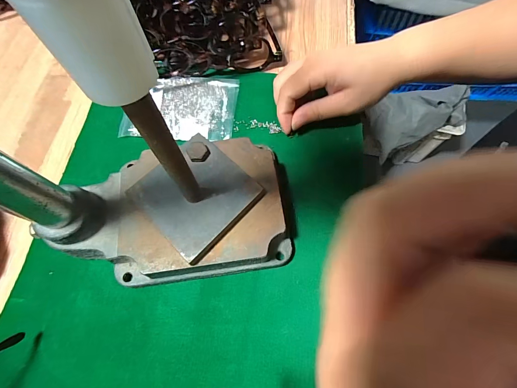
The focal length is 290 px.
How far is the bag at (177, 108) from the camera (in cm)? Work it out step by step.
Edge pixels: (123, 115), (234, 114)
Actual size ≈ 11.8 cm
Size in the image = √((234 − 123)² + (115 − 114)²) = 111 px
Depth = focal length × actual size ÷ size in the image = 290 × 11.8 ÷ 111 = 30.8 cm
